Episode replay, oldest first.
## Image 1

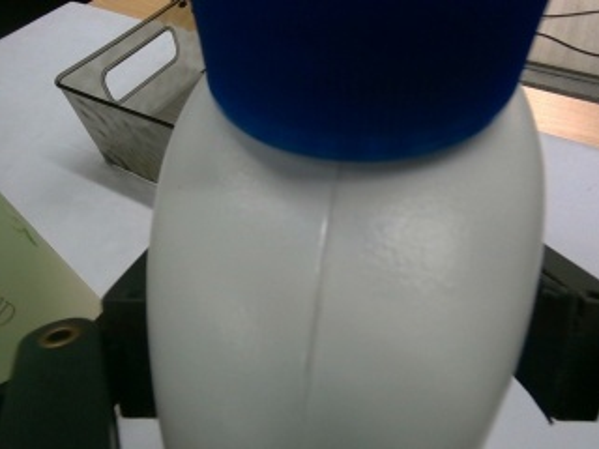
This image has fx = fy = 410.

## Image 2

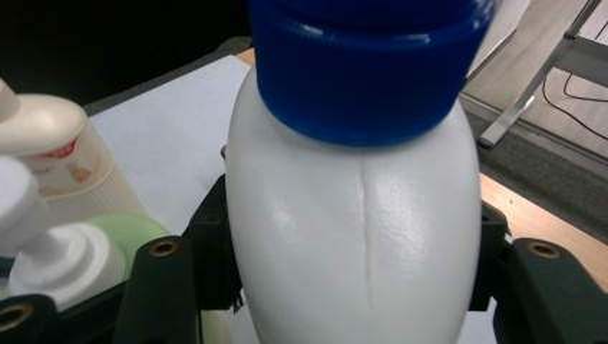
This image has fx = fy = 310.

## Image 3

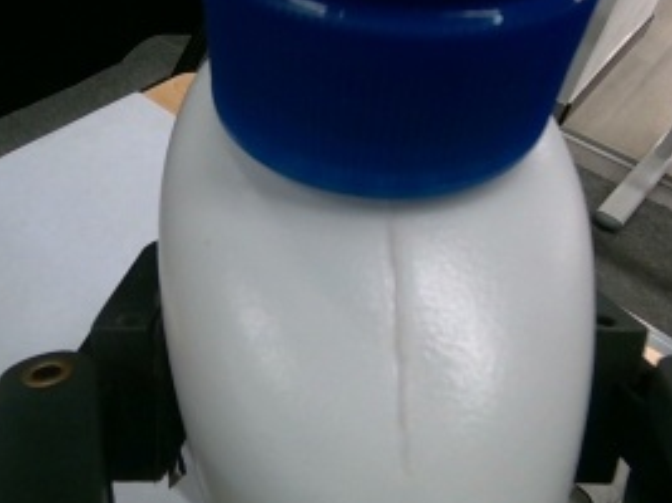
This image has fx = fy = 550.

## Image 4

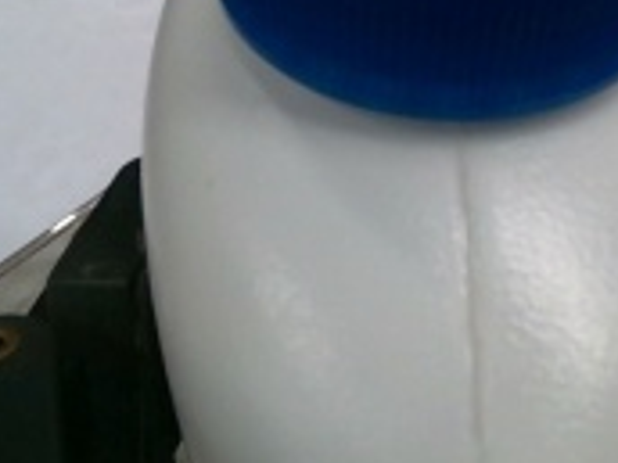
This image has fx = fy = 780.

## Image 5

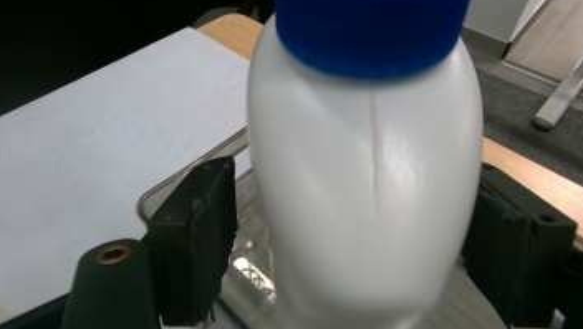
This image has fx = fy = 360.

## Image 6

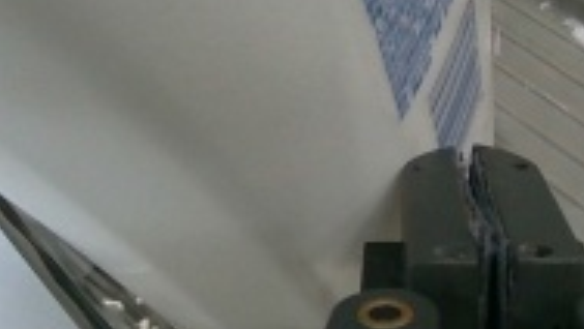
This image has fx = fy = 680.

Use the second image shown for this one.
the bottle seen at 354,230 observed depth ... 2.4in
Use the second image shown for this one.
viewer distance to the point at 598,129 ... 57.2in
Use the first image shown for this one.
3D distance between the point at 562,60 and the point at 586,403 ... 70.6in
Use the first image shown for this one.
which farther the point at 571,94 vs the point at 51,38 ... the point at 571,94
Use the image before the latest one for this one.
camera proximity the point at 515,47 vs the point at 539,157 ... the point at 539,157
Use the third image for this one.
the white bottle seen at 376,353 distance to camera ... 2.4in
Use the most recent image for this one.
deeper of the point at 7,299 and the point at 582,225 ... the point at 7,299
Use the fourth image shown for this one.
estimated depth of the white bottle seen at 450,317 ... 2.4in
